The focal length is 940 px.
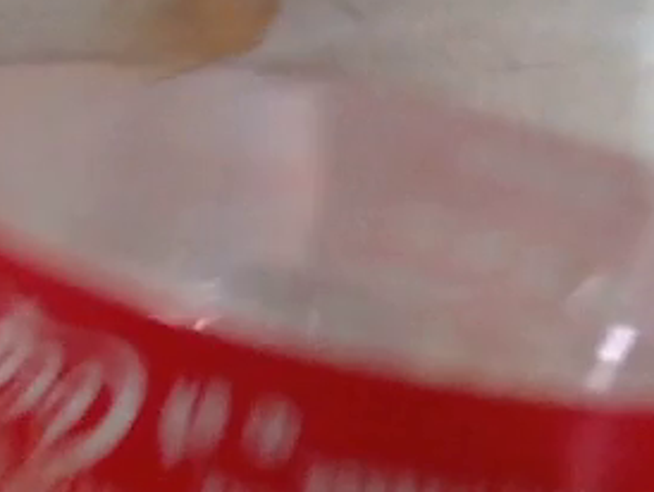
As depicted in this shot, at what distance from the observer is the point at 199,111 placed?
90mm

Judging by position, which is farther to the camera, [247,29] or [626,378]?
[626,378]

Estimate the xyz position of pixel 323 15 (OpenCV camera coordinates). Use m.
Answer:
(0.000, -0.023, 0.093)

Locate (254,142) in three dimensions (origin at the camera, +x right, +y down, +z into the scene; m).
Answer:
(-0.008, -0.011, 0.096)

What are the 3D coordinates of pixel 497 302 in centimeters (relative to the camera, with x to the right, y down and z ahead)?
(2.2, 0.7, 12.8)

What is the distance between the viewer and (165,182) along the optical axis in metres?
0.09

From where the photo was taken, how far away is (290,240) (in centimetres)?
10.4

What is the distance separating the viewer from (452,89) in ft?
0.35

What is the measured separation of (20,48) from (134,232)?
0.074 feet

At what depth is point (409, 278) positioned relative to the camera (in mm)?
117

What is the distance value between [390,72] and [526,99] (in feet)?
0.07

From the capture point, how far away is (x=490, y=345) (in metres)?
0.13

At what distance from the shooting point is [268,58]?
0.301 feet

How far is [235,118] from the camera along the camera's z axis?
93mm

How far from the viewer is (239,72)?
91mm

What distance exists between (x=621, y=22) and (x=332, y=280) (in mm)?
48

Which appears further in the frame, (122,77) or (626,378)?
(626,378)

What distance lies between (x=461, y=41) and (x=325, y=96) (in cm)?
1.8

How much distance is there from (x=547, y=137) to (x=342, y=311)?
0.03m

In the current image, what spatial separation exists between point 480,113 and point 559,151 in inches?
0.66
